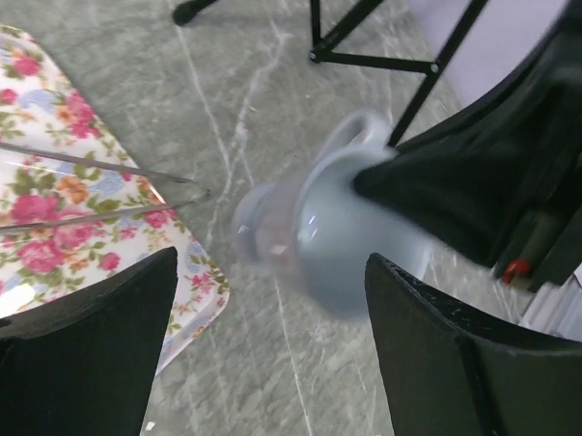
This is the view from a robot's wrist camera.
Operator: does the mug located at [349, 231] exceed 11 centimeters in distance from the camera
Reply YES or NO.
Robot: YES.
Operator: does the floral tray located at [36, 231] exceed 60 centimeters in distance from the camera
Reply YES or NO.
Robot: NO.
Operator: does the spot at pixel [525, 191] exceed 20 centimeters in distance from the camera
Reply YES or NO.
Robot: NO.
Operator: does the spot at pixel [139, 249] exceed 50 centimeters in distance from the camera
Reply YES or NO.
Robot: NO.
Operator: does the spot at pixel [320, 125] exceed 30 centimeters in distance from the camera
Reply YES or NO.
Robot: YES.
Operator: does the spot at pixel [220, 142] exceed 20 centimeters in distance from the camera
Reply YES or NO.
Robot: YES.
